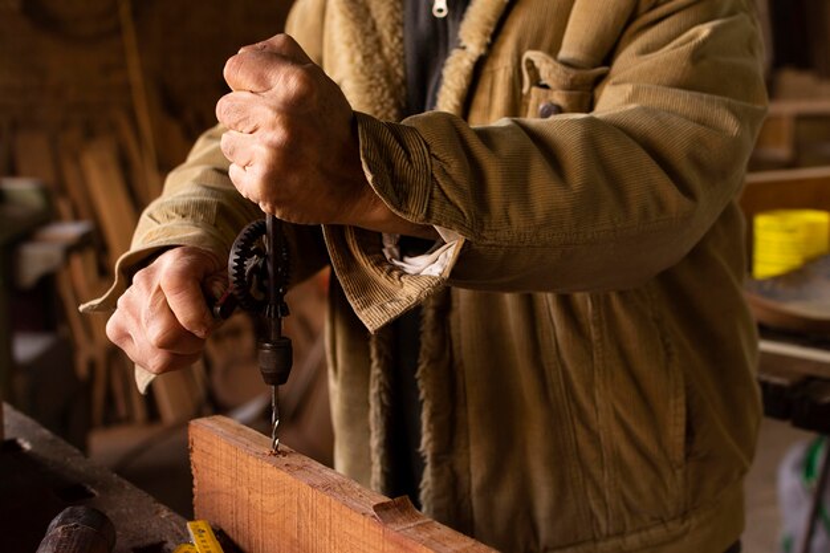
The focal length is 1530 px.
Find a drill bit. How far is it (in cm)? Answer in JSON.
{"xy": [275, 419], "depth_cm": 139.8}
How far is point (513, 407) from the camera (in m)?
1.603
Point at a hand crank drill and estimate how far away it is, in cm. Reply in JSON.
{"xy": [261, 300], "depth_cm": 134.9}
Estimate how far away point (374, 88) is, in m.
1.620
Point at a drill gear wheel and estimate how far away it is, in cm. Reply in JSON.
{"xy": [256, 269], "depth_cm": 133.3}
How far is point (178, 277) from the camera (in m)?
1.384
